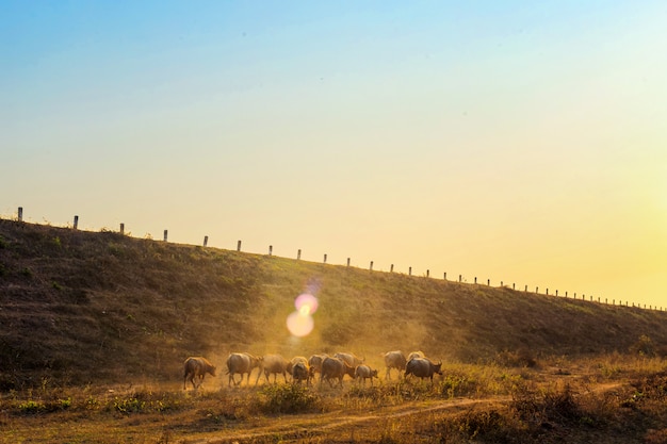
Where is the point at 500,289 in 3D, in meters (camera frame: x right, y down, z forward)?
(22.39, 9.01, 78.88)

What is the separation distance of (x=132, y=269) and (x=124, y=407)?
24.2 m

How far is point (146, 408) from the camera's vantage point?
66.2 ft

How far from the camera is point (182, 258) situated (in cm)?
4844

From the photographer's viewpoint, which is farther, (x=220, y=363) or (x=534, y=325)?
(x=534, y=325)

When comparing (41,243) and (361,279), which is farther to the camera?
(361,279)

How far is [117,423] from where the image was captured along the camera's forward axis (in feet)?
59.1

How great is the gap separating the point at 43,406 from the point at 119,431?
465 centimetres

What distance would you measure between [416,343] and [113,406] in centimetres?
3199

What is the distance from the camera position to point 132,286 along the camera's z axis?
40.8 metres

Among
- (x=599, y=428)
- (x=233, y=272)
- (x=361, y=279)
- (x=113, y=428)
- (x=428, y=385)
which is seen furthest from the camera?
(x=361, y=279)

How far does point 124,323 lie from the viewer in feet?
117

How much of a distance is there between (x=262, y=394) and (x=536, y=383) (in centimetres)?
1606

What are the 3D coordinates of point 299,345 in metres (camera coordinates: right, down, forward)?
(-2.37, 8.74, 41.56)

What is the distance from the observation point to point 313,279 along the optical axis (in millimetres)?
55938

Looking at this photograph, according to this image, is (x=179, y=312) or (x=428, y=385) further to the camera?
(x=179, y=312)

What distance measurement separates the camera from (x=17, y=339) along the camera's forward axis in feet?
99.0

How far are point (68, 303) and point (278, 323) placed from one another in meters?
15.1

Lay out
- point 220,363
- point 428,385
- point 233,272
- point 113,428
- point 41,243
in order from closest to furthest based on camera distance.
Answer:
1. point 113,428
2. point 428,385
3. point 220,363
4. point 41,243
5. point 233,272

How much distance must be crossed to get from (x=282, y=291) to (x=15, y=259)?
2067 centimetres

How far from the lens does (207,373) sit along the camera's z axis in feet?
103

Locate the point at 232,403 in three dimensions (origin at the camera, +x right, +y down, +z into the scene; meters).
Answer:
(-3.63, 6.54, 21.20)

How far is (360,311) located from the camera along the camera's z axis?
169 ft
